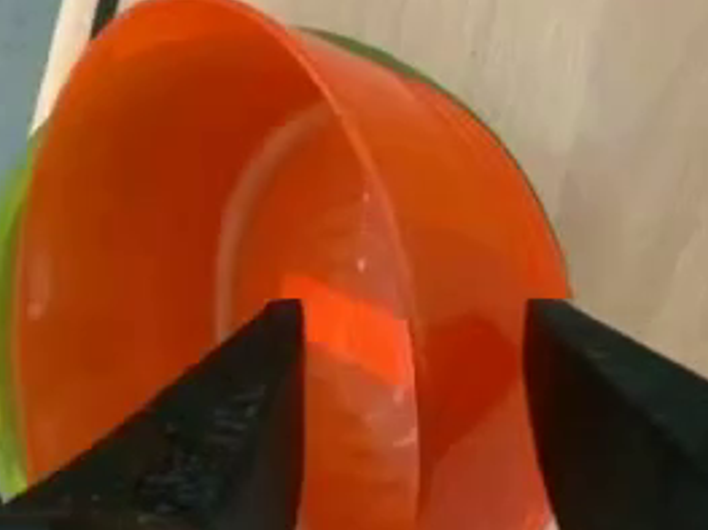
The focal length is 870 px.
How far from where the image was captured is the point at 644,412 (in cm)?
7.6

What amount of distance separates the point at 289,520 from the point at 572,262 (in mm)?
132

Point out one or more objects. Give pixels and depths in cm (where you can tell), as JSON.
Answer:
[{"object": "light-wood shelf", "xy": [682, 47], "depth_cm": 20.2}, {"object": "red bowl", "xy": [273, 259]}]

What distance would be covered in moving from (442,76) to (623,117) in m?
0.045

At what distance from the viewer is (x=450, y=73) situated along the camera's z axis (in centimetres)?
21.7

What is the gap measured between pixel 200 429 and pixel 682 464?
3.8 centimetres

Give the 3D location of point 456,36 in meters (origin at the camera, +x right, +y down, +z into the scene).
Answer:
(0.026, -0.058, 0.216)

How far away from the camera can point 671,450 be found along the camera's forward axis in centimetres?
7.1

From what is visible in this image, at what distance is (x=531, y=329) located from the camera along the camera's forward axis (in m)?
0.103

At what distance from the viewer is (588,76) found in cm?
20.8

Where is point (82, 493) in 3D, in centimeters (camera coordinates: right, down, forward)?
(-1.9, 1.6, 6.2)

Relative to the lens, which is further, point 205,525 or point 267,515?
point 267,515

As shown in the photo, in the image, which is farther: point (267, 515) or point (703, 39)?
point (703, 39)

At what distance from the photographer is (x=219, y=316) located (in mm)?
187

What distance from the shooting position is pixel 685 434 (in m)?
0.072

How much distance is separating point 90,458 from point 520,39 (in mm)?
172

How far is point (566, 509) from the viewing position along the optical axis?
0.095 m

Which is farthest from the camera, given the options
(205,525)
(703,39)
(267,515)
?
(703,39)
